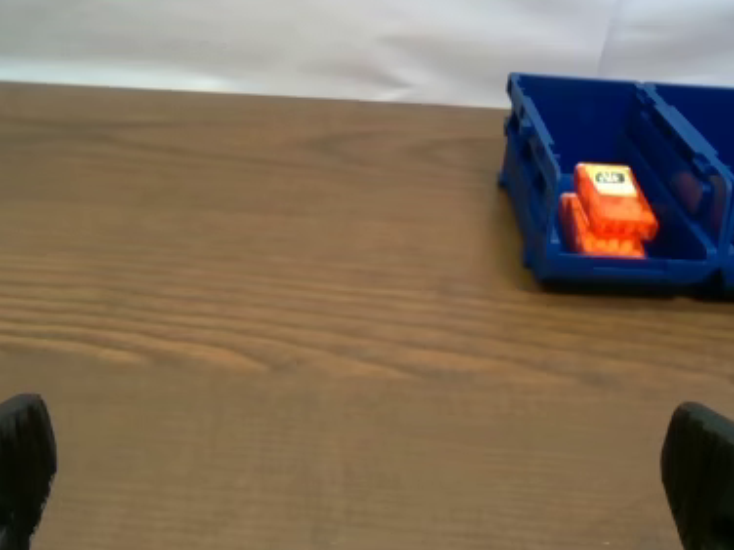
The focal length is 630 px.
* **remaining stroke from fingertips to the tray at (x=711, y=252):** 0.24 metres
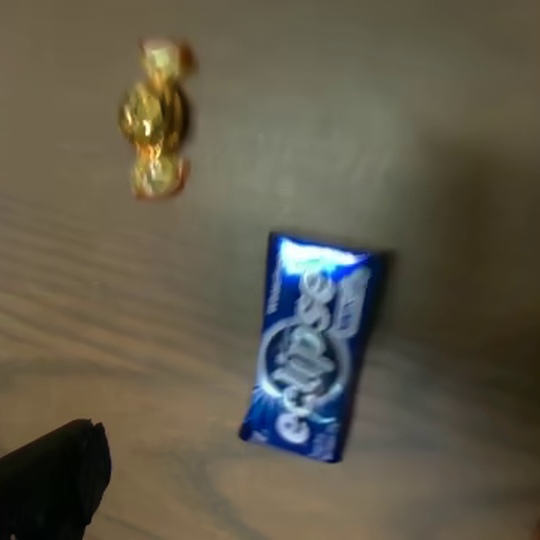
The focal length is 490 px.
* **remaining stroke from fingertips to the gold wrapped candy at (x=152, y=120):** 0.13 metres
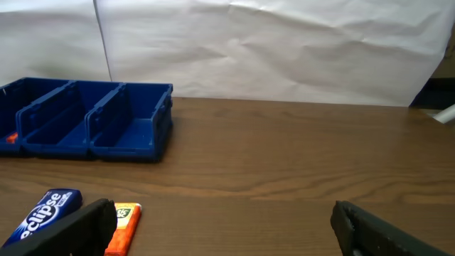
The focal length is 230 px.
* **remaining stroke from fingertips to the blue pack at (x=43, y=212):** 0.07 metres
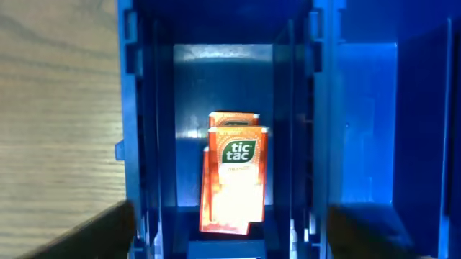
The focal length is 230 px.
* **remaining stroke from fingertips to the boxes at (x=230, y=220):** 0.04 metres
